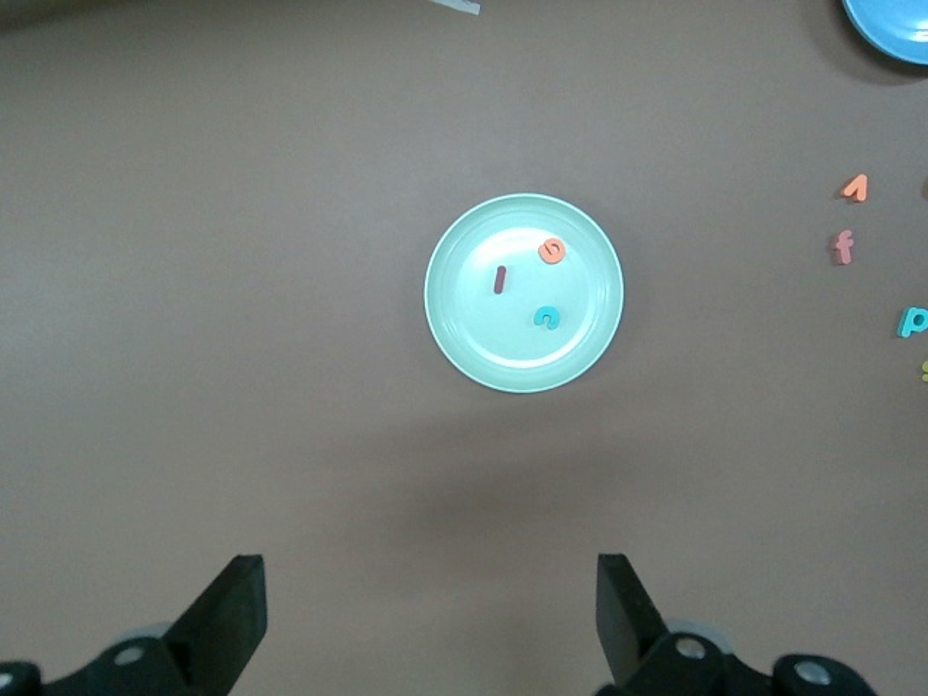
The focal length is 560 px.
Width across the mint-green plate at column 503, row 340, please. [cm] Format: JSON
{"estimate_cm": 19.5}
